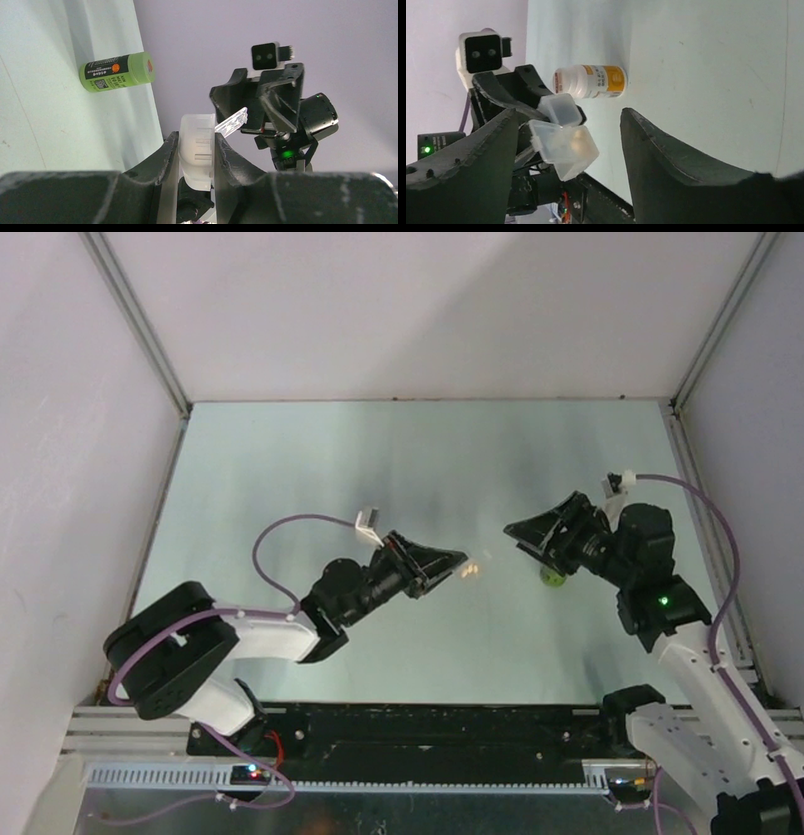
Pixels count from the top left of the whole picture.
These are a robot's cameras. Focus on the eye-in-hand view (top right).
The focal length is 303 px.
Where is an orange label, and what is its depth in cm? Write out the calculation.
Location: (615, 78)
Endpoints: (614, 66), (614, 91)
Span in pixels = 91 − 66 = 25 px
True span ≈ 3.8 cm
Distance from the camera = focal length × true span / span in pixels = 303 × 3.8 / 25 = 46.1 cm
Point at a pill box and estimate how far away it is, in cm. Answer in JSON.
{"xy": [565, 148], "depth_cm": 21.0}
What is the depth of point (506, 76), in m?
0.32
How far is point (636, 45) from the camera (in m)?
0.44
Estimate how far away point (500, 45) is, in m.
0.34
